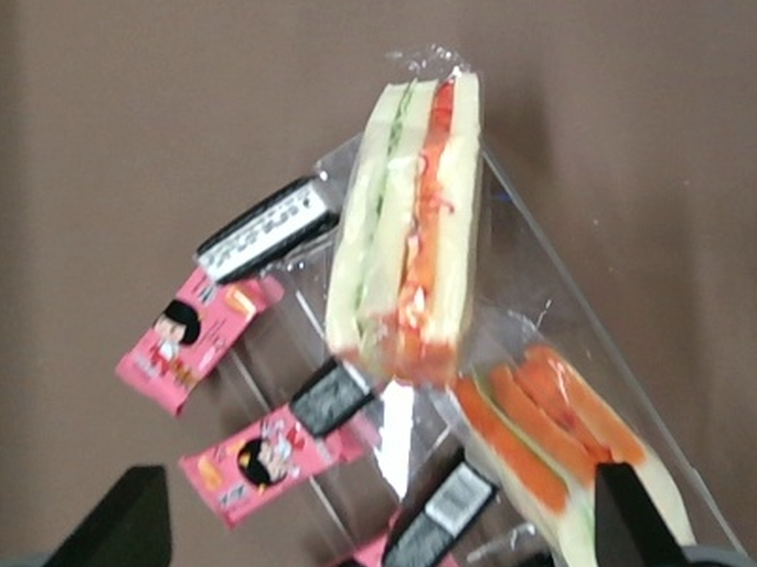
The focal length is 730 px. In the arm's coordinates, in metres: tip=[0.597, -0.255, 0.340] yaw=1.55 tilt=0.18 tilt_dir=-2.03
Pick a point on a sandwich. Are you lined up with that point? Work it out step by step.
Sandwich: pixel (411, 230)
Spot straight below the gripper: (456, 354)
Error right in the picture ≈ -0.020 m
Error up in the picture ≈ 0.043 m
Picture right, in the arm's axes = (cos(yaw), sin(yaw)) = (cos(1.55), sin(1.55)) = (0.021, 1.000)
Picture up, in the arm's axes = (-sin(yaw), cos(yaw)) = (-1.000, 0.021)
Move = error right · picture right + error up · picture up = -0.020 · (0.021, 1.000) + 0.043 · (-1.000, 0.021) = (-0.043, -0.019) m
New position = tip + move = (0.597, -0.255) + (-0.043, -0.019) = (0.554, -0.274) m
Length of the move = √((-0.043)² + (-0.019)²) = 0.047 m
Lined up (within 0.02 m)? 0.047 ≥ 0.02, so no
